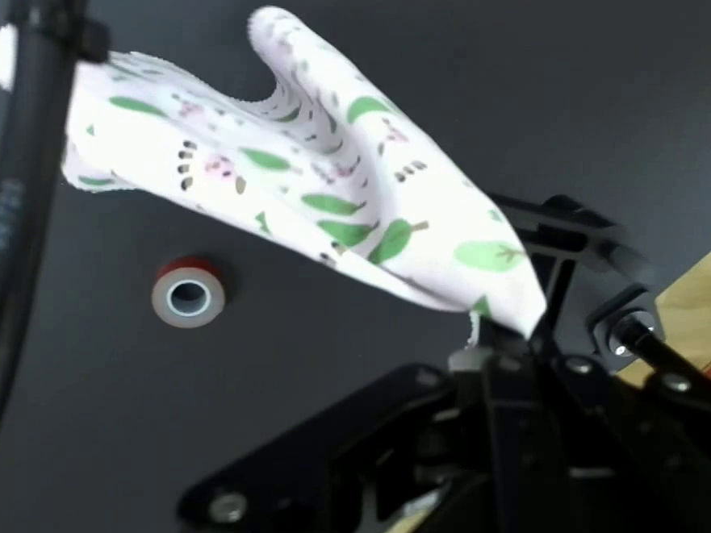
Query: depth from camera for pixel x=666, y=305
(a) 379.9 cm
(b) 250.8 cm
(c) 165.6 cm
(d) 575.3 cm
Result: (c) 165.6 cm
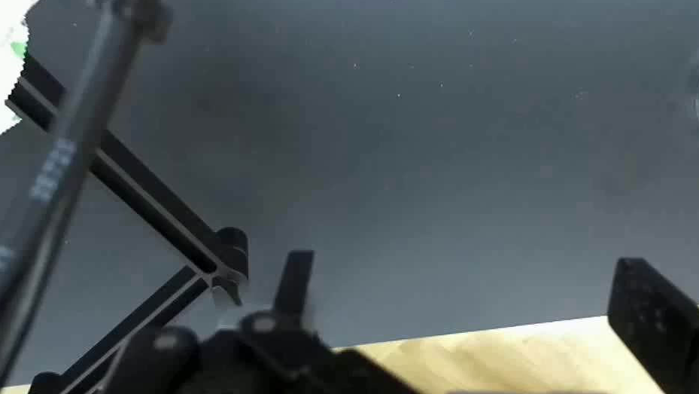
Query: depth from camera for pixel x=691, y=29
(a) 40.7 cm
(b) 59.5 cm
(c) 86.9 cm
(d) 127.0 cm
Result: (b) 59.5 cm
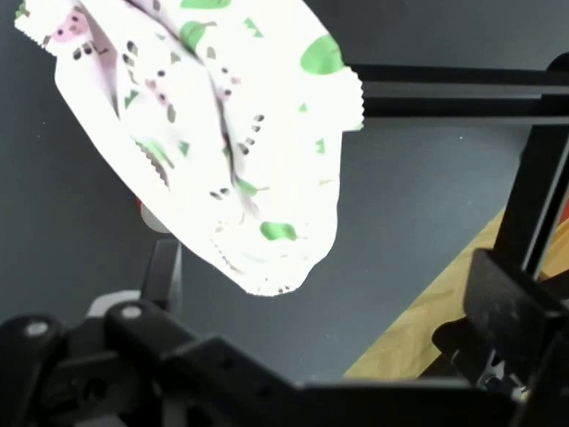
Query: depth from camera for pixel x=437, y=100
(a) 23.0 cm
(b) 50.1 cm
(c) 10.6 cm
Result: (a) 23.0 cm
